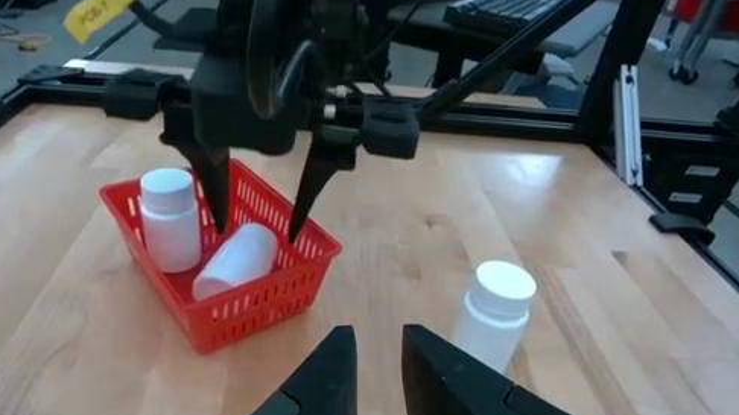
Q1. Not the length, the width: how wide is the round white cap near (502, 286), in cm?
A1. 3.5cm

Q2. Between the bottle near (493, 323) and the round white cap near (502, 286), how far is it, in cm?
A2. 2.2cm

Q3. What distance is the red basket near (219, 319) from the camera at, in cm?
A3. 30.4cm

